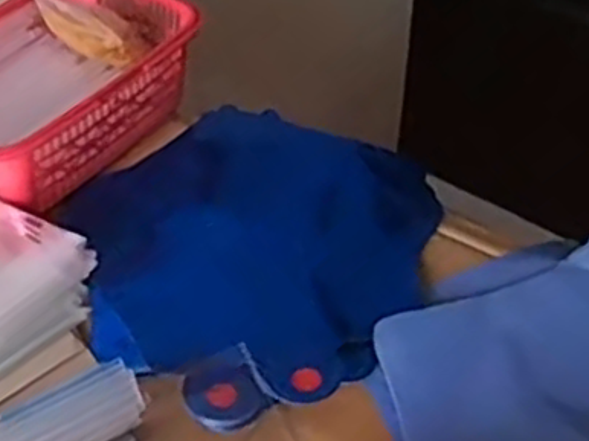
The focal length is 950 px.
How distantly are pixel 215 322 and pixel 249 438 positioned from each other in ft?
0.25

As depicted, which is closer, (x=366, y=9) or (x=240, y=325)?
(x=240, y=325)

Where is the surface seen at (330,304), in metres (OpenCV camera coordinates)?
(0.022, 0.050, 0.572)

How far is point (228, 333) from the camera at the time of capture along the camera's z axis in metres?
0.55

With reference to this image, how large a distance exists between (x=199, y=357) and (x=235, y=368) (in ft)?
0.08

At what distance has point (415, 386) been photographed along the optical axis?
53.7 centimetres

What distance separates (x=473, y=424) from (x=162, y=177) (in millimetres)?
287

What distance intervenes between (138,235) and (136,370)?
12.3cm

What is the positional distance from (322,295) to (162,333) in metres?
0.10

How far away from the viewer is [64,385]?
529mm

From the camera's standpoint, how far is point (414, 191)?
659 millimetres

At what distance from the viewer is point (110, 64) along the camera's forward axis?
69.9 cm

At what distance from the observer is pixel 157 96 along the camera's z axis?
678mm

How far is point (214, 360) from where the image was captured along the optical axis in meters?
0.53

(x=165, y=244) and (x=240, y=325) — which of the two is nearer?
(x=240, y=325)

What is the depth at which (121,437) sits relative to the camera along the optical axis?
491 millimetres

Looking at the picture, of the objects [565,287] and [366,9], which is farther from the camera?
[366,9]

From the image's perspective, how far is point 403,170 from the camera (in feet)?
2.22

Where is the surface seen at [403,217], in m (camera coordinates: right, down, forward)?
(0.073, -0.002, 0.633)

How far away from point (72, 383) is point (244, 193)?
0.622 feet

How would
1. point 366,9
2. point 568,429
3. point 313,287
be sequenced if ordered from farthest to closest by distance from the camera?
point 366,9, point 313,287, point 568,429

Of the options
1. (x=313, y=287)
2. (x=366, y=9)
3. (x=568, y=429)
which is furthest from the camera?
(x=366, y=9)

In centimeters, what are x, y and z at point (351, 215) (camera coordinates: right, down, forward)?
(3.8, -0.3, 63.0)
